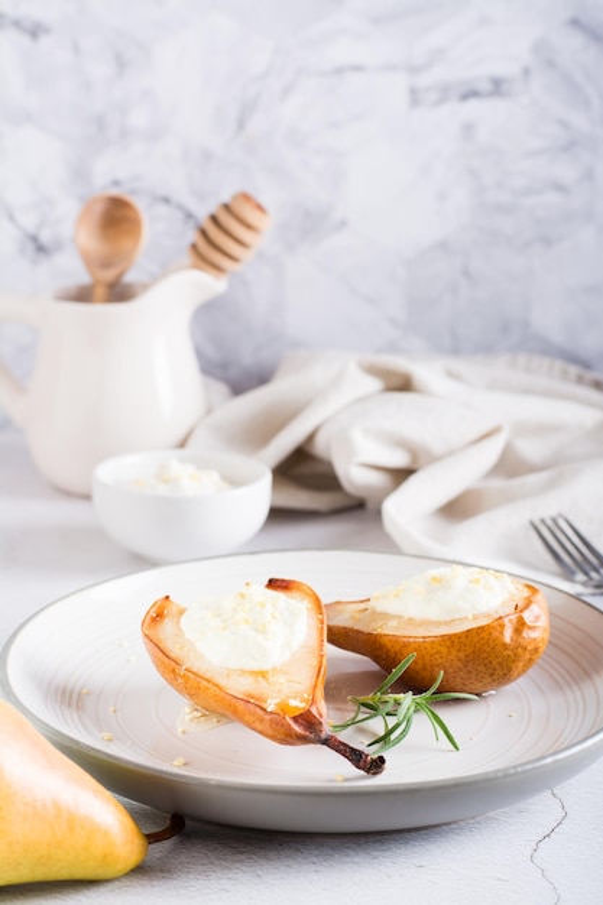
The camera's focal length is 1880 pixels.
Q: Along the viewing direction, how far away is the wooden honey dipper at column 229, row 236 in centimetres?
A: 103.1
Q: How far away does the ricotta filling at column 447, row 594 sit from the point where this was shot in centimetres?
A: 71.4
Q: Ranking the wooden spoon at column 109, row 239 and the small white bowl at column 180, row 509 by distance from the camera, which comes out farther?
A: wooden spoon
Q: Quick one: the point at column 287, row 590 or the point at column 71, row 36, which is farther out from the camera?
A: point at column 71, row 36
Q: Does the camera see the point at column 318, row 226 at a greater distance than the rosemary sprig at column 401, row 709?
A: yes
